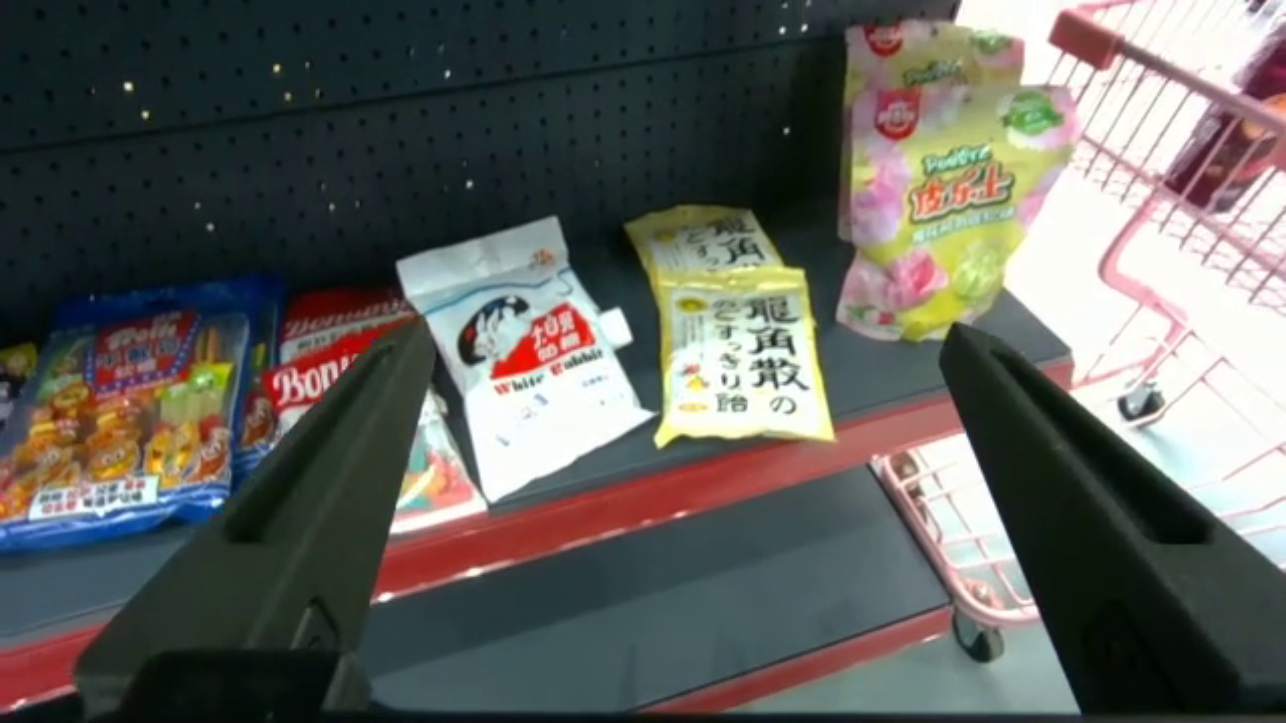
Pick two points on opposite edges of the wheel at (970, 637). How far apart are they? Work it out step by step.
Actual size: about 6.8 cm
Edge pixels: (952, 629), (1001, 652)
Size in the image = sqrt((1001 - 952)^2 + (652 - 629)^2) = 54 px
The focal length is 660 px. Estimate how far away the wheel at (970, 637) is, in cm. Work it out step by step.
Depth = focal length * actual size / size in the image = 660 * 6.8 / 54 = 83.1 cm
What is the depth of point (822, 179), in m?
0.707
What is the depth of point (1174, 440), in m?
1.194
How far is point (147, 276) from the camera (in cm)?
55.6
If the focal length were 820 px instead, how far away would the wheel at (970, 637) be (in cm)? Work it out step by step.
Depth = focal length * actual size / size in the image = 820 * 6.8 / 54 = 103.3 cm
